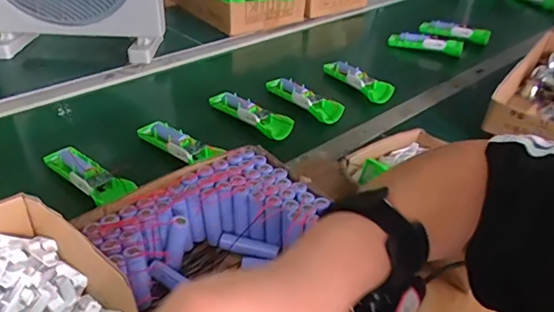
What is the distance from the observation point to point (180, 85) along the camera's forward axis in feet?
3.537

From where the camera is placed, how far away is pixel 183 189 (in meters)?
0.496

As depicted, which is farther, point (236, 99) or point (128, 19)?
point (128, 19)

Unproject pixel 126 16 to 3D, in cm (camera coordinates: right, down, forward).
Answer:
(-30.7, -28.5, 94.3)

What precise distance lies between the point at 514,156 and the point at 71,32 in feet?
3.041

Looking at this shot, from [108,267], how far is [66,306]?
1.85 inches

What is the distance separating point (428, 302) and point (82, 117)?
2.882 feet

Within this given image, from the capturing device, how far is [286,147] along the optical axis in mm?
1057

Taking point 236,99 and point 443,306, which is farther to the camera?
point 236,99

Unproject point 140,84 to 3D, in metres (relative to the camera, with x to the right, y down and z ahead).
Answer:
(-0.306, -0.159, 1.039)

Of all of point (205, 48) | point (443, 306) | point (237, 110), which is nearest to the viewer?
point (443, 306)

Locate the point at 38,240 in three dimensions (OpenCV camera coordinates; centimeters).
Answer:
(-19.9, 7.0, 38.7)

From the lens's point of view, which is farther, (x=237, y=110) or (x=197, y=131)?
(x=197, y=131)

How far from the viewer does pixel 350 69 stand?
2.992 feet

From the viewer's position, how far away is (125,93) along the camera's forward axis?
106.1 cm

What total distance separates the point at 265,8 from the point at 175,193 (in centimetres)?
76.2

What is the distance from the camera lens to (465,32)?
111.5 cm

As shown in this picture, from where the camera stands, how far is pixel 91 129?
1076mm

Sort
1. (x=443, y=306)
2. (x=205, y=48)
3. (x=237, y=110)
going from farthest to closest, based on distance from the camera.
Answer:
(x=205, y=48), (x=237, y=110), (x=443, y=306)

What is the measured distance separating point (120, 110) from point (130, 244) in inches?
27.63

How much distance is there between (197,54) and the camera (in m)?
1.049

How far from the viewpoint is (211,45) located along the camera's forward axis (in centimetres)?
108.2

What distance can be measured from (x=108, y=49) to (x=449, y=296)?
844mm
